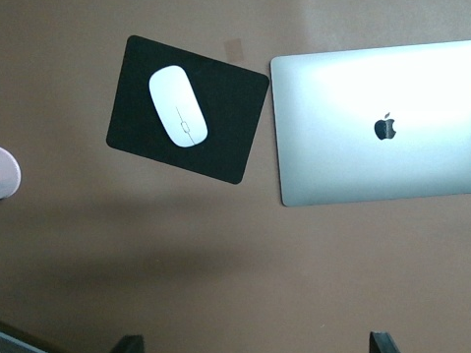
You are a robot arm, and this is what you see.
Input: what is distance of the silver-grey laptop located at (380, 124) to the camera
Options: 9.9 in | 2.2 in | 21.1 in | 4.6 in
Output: 21.1 in
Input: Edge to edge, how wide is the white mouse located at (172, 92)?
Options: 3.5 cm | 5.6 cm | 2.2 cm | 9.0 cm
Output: 5.6 cm
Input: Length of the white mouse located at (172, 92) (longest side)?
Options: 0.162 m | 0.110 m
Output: 0.110 m
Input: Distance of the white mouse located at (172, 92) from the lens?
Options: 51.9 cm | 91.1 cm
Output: 51.9 cm
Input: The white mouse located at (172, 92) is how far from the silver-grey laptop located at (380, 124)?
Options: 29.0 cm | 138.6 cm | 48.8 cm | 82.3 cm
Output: 29.0 cm
